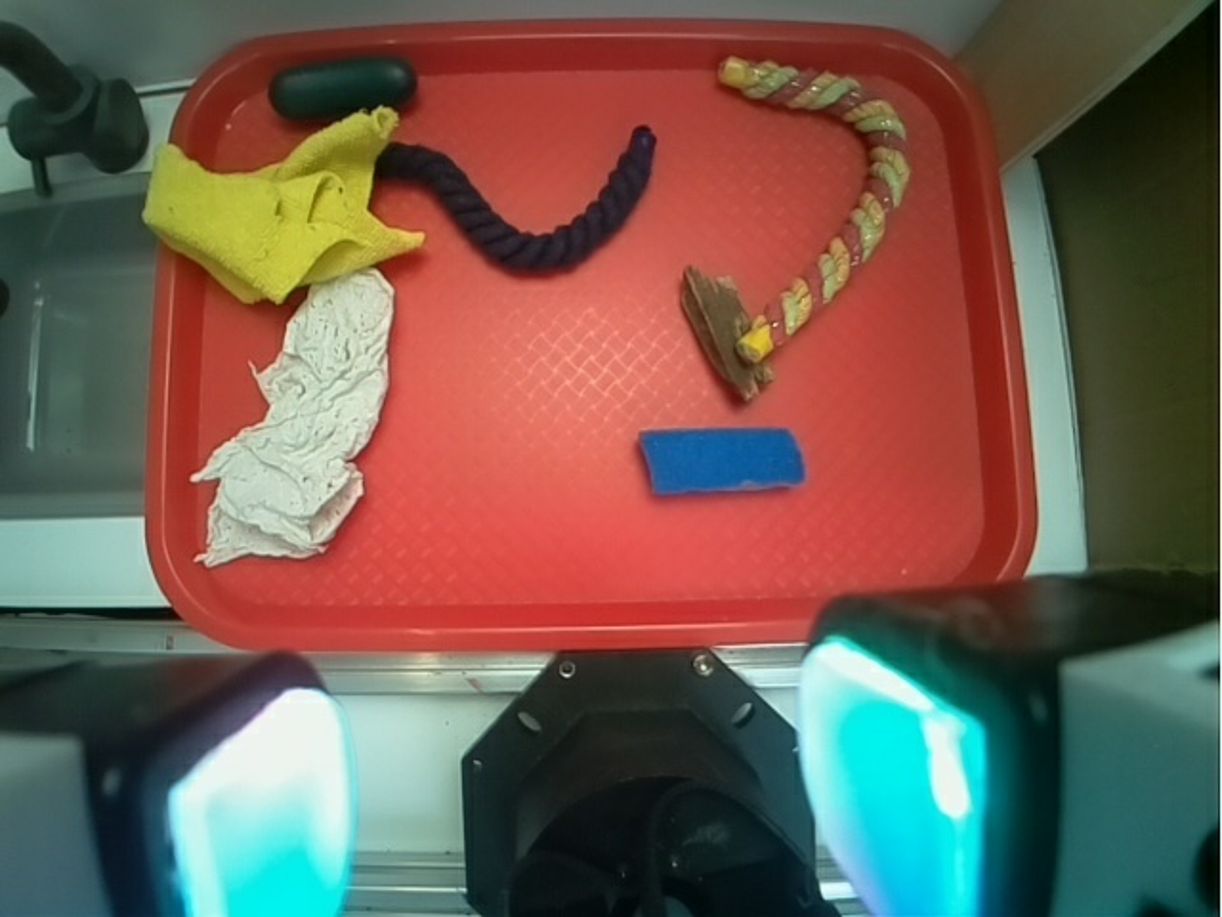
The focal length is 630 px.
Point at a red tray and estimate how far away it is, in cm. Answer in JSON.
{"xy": [571, 572], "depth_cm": 29.4}
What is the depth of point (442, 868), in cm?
28.9
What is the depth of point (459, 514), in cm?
29.6
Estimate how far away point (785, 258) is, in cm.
31.0
